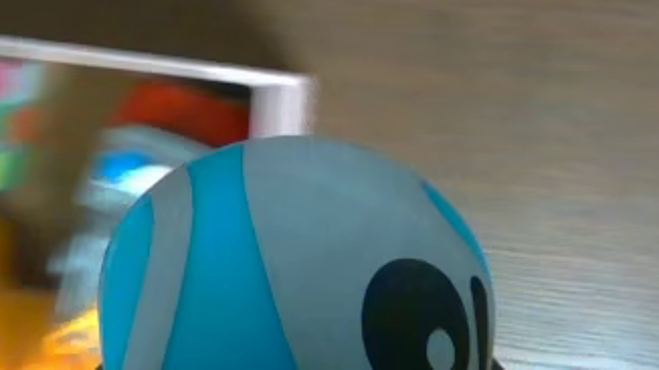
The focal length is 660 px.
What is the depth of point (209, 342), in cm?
7.0
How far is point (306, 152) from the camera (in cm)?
8.7
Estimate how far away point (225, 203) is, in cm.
8.0
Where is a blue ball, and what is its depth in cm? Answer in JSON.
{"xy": [296, 280], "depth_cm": 7.3}
